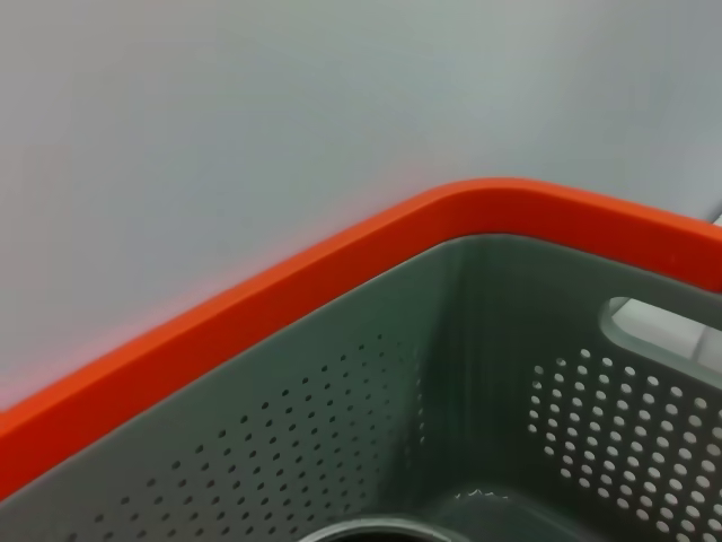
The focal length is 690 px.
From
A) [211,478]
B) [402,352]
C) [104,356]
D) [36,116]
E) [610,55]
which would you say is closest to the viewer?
[36,116]

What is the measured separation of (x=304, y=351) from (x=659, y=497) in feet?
0.59

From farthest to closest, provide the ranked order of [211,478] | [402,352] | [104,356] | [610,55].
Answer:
[610,55] > [402,352] > [211,478] > [104,356]

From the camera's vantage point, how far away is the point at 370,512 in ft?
1.15

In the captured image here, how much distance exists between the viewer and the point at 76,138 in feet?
0.62

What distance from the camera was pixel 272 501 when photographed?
296mm

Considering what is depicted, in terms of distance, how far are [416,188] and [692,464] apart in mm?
166

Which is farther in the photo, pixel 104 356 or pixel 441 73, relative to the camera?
pixel 441 73

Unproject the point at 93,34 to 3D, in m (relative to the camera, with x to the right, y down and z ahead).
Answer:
(-0.069, -0.064, 0.183)

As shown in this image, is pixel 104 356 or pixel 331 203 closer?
pixel 104 356

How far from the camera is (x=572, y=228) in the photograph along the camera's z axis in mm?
279

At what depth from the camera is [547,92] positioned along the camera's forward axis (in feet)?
1.14

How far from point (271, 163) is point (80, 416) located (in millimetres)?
103

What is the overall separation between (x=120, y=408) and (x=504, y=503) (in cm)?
23.3

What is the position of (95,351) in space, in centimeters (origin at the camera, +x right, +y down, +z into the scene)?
(-8.2, 2.4, 22.0)

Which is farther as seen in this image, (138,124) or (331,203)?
(331,203)

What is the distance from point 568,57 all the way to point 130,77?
0.24 meters

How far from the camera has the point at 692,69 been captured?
46.3cm

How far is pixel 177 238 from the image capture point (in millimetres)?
226

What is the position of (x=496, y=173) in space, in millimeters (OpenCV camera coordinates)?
(71, -51, 340)

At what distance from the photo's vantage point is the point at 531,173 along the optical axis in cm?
36.3

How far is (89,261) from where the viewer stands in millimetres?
207

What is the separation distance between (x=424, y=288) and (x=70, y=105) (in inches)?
6.67
